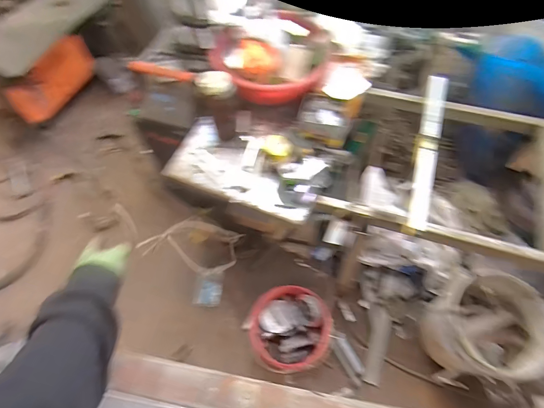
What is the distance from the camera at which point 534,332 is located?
3.225 feet

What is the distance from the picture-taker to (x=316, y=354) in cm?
112.1

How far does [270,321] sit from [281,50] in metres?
0.900

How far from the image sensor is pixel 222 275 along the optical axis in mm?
1406

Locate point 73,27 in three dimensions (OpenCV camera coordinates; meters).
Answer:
(-0.978, -0.873, 1.709)

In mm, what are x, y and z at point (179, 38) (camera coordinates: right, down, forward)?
(-314, -561, 1162)

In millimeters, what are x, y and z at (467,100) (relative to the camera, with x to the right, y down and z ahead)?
(753, -400, 1297)

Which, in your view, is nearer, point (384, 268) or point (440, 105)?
point (440, 105)

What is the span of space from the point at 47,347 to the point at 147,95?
0.977 metres

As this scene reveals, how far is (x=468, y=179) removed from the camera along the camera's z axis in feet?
4.725

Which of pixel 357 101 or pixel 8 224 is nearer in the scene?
pixel 357 101

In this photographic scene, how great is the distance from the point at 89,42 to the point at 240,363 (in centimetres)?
178.0

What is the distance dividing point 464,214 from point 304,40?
0.893 metres

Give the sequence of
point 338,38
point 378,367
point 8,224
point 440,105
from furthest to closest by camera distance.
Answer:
point 8,224, point 378,367, point 338,38, point 440,105

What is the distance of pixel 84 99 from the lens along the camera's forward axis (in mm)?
1893

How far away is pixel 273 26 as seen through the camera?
105.3 centimetres

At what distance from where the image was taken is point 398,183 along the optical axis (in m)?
1.460

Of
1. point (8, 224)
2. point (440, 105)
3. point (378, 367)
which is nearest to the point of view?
point (440, 105)

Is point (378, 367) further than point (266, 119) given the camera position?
Yes

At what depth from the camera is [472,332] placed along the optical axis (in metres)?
0.965

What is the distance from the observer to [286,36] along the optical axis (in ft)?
3.440

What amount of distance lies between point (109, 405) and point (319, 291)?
0.856 metres

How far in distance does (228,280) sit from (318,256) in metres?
0.386
